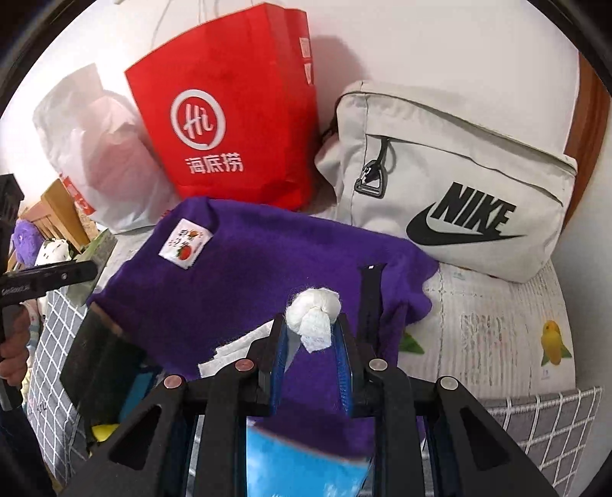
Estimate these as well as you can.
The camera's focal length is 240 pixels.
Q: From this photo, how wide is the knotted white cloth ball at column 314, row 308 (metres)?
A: 0.023 m
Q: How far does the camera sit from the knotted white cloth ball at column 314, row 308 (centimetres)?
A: 10.3 cm
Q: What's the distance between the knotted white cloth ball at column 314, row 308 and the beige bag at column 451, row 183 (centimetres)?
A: 18.5 cm
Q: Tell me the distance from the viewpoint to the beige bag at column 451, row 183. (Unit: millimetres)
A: 188 mm
